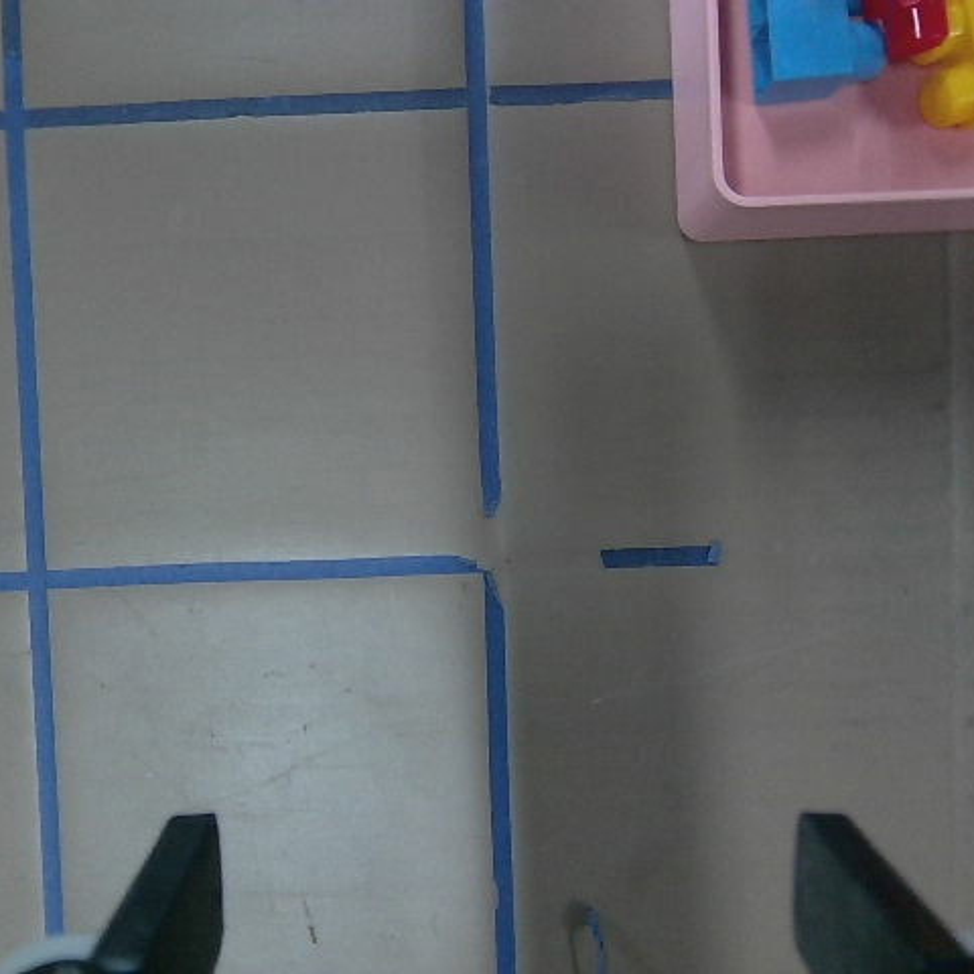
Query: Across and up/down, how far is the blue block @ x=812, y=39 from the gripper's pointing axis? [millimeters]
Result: Right 159 millimeters; up 236 millimeters
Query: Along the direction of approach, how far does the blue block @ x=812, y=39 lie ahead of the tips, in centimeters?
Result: About 31 centimeters
